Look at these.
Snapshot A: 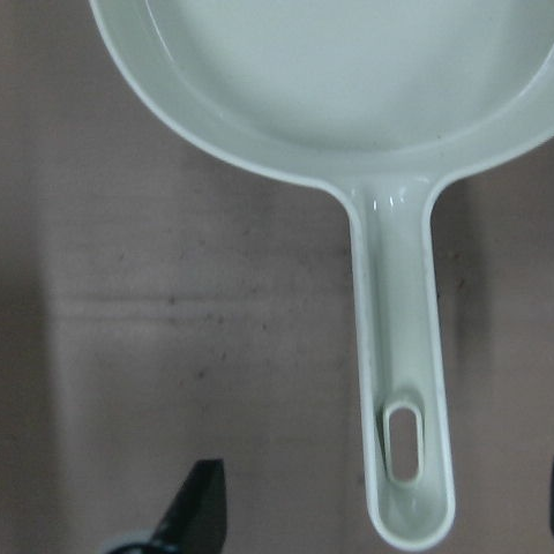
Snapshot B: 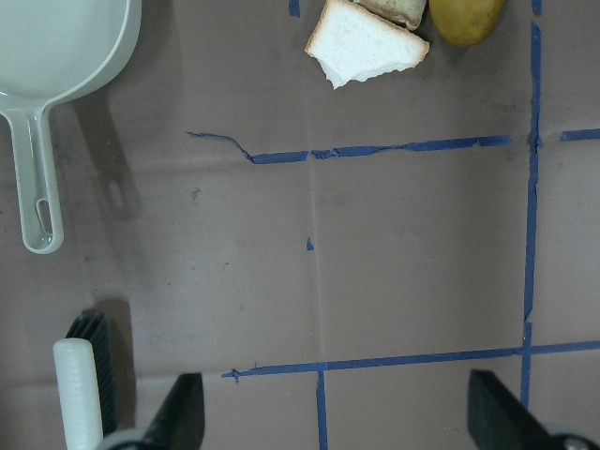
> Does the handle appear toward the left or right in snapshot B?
left
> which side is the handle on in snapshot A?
right
